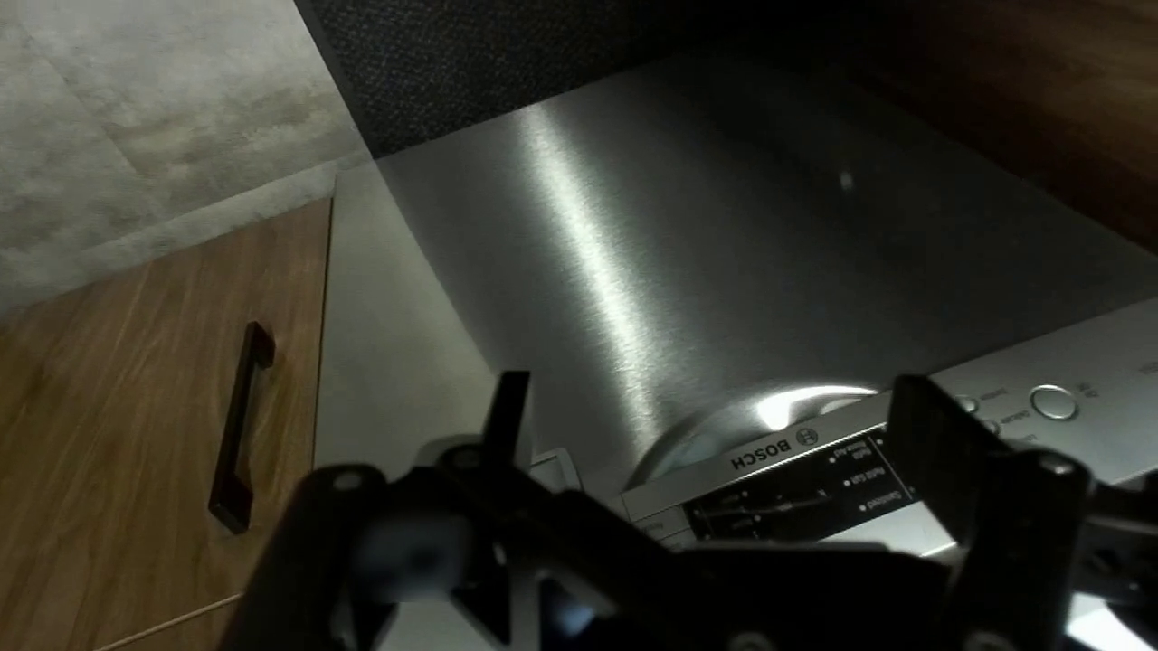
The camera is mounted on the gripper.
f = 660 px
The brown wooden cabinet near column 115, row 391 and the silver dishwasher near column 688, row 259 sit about 0.574 m from each other.
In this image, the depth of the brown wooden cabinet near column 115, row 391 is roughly 0.657 m.
